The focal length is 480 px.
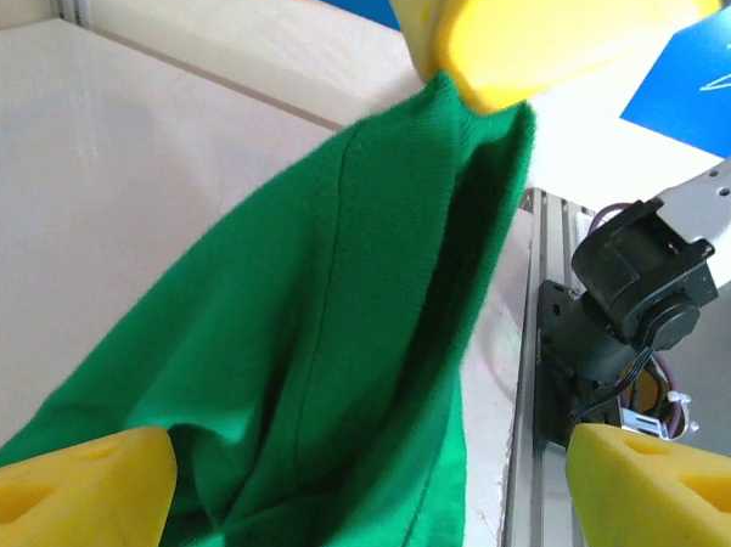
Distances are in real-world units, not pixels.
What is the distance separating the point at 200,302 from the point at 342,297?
27 mm

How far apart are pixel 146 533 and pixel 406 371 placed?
0.06 meters

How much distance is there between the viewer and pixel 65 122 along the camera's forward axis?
48.7 centimetres

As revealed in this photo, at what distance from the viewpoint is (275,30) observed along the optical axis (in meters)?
0.64

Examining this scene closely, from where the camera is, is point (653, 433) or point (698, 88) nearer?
point (653, 433)

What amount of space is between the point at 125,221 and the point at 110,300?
92 mm

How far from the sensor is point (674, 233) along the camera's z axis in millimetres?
317

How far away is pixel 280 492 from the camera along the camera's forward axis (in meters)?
0.10

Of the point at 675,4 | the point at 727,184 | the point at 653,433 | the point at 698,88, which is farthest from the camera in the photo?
the point at 698,88

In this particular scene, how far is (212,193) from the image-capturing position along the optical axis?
467 mm

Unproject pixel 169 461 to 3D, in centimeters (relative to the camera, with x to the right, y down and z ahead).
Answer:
(-3.9, 3.7, 9.3)

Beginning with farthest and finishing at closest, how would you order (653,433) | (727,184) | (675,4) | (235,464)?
(653,433) > (727,184) > (235,464) > (675,4)

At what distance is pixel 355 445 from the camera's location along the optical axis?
9.3cm

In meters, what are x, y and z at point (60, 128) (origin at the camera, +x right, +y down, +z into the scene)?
(-0.310, -0.148, 0.479)

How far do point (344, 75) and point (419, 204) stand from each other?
0.64 metres

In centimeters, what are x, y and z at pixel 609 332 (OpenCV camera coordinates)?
(18.6, 4.5, 36.3)

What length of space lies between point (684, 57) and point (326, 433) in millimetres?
626

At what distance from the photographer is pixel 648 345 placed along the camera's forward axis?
1.102 feet

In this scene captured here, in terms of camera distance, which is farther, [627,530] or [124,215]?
[124,215]

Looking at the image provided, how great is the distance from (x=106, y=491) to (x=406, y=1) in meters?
0.10

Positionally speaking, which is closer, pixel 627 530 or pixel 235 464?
pixel 627 530

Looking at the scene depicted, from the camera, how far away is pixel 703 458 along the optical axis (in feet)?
0.24

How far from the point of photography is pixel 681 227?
31.6 cm
